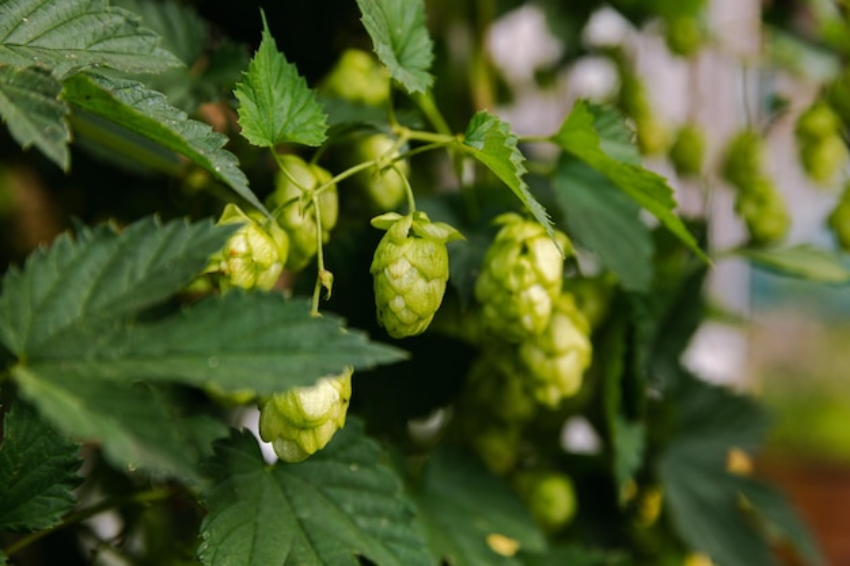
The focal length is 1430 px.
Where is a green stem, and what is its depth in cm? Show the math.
Position in the image: (318, 259)
Edges: (315, 193), (318, 315)
Size in the image = sqrt((318 - 315)**2 + (315 - 193)**2) = 122 px
True size ~ 3.1 cm
Depth = focal length * true size / size in the image = 1430 * 3.1 / 122 = 36.3 cm
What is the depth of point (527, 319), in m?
0.415
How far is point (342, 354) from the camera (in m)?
0.312
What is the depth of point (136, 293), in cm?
31.8
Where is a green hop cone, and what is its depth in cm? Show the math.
Position in the image: (520, 278)
Edges: (508, 340), (531, 220)
Size in the image = sqrt((531 - 508)**2 + (340 - 220)**2) = 122 px
True size ~ 3.5 cm
Depth = focal length * true size / size in the image = 1430 * 3.5 / 122 = 41.0 cm
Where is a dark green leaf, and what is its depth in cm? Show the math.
Position in the image: (217, 345)
Edges: (27, 361), (399, 350)
Size in the image = sqrt((399 - 27)**2 + (361 - 350)**2) = 372 px
True size ~ 8.1 cm
Depth = focal length * true size / size in the image = 1430 * 8.1 / 372 = 31.1 cm
